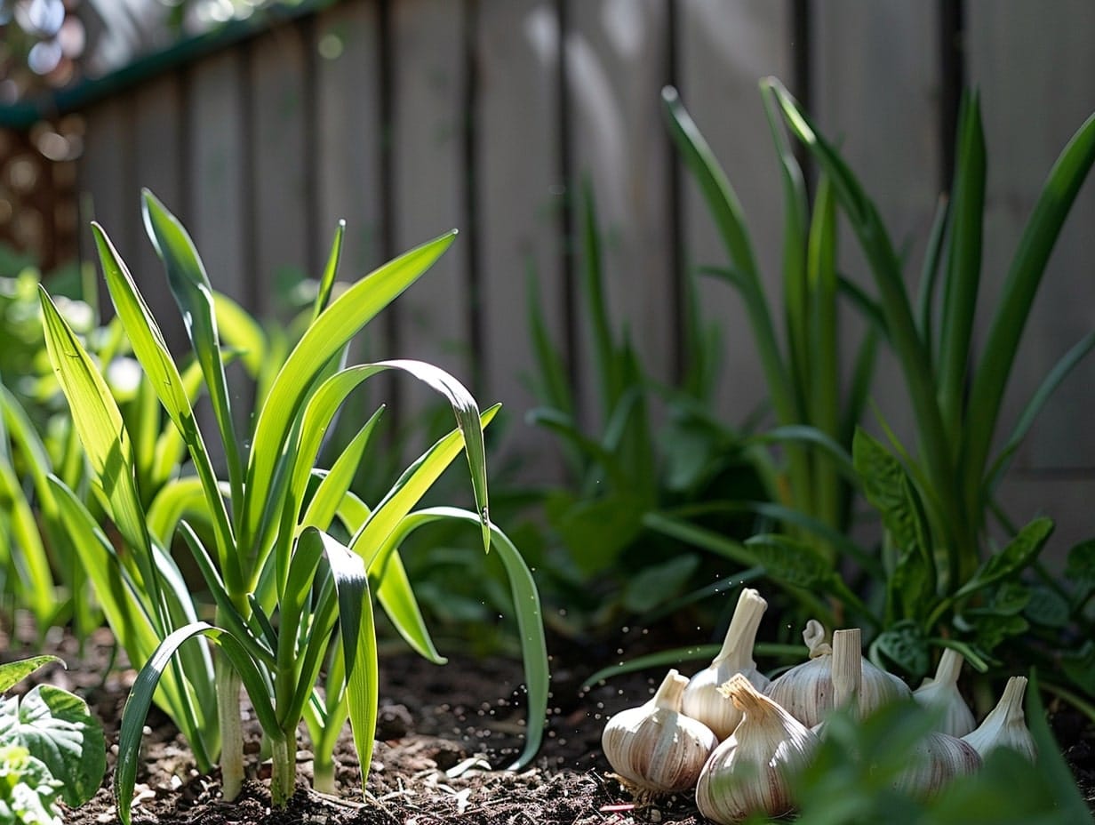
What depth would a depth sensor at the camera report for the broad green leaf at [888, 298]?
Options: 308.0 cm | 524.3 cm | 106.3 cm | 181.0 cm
106.3 cm
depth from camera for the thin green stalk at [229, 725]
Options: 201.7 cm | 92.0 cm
92.0 cm
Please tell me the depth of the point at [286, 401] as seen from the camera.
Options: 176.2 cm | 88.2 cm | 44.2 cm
88.2 cm
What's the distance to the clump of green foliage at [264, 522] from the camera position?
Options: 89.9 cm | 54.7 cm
89.9 cm
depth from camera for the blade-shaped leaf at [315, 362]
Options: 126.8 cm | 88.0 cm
88.0 cm
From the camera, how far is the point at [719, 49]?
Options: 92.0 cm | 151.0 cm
151.0 cm
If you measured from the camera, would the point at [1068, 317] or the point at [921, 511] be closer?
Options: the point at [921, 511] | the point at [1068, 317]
the point at [921, 511]
